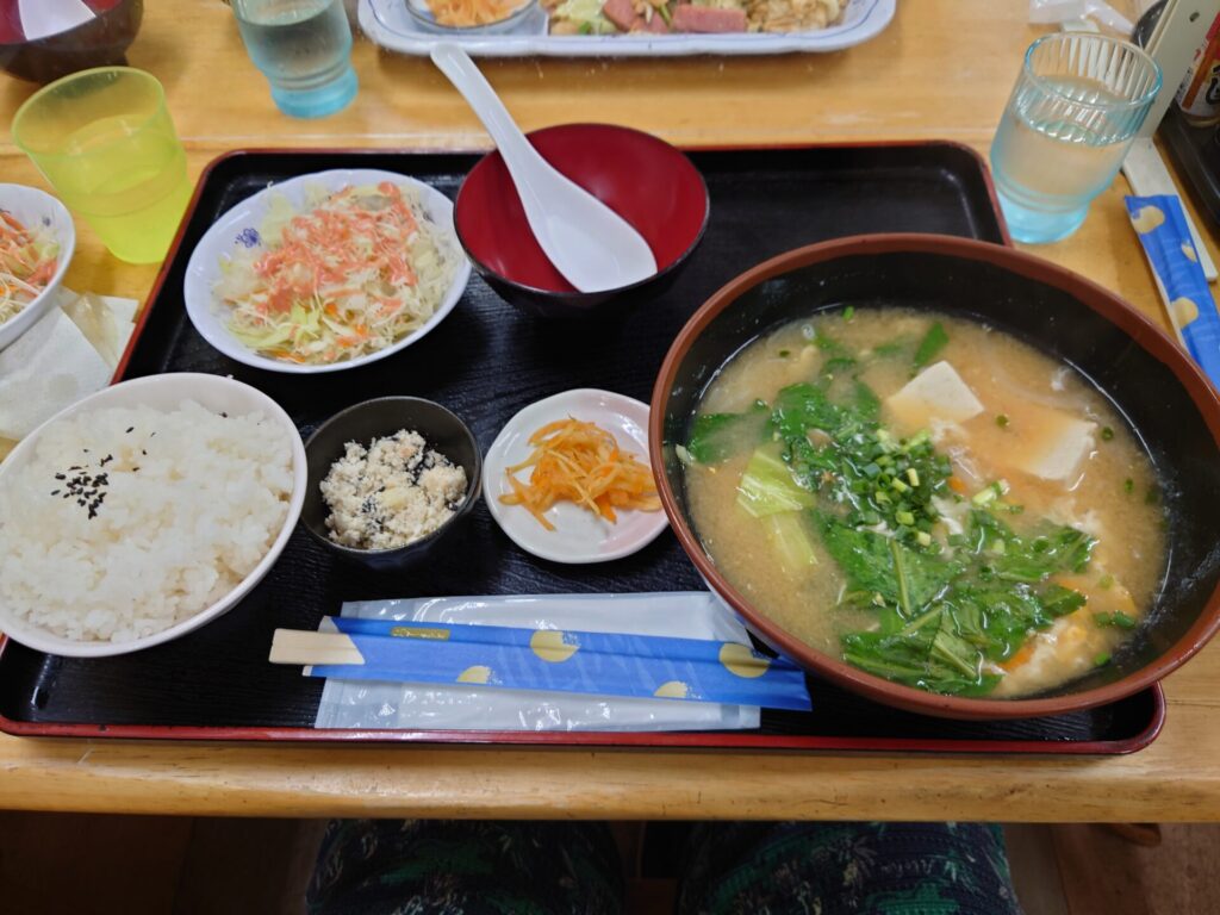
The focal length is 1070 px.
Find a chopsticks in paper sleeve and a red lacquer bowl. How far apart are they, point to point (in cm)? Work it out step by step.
Chopsticks in paper sleeve: pixel (546, 661), depth ~ 41.0 cm
Red lacquer bowl: pixel (608, 179), depth ~ 54.3 cm
Difference across the image ~ 22.1 cm
Depth difference = 54.3 - 41.0 = 13.3 cm
Distance = sqrt(difference across the image**2 + depth difference**2) = sqrt(22.1**2 + 13.3**2) = 25.8 cm
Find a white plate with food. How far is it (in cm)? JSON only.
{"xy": [327, 271], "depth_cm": 51.8}
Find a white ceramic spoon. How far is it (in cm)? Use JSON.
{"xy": [554, 194], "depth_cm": 52.9}
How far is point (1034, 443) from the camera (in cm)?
42.8
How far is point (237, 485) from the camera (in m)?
0.424
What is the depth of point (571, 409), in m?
0.485
